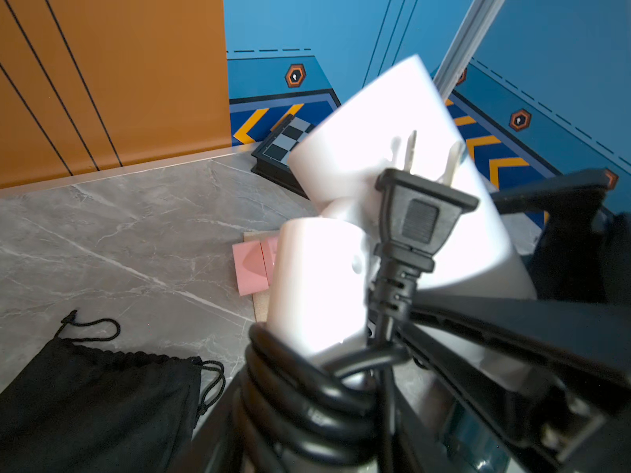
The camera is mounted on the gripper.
Can you tell me whether pixel (374, 61) or pixel (189, 25) is closer to the camera? Use a full sentence.
Looking at pixel (374, 61) and pixel (189, 25), the camera sits closer to pixel (189, 25).
How far into the scene is pixel (62, 317), counting from the camera? Use a full sentence.
The distance from the camera to pixel (62, 317) is 310 millimeters.
Which is the closer of the two, pixel (52, 127) or pixel (609, 270)? Use a full sentence.
In this photo, of pixel (52, 127) and pixel (609, 270), the one closer to the camera is pixel (609, 270).
Between pixel (281, 128) and pixel (170, 348), which is further from where the shot was taken? Use a full sentence.
For pixel (170, 348) versus pixel (281, 128), the deeper object is pixel (281, 128).
Estimate the true distance between pixel (374, 61) and pixel (62, 317). Use a full sentence.
Measured in 3D, the distance from pixel (374, 61) to pixel (62, 317) is 685 millimeters.
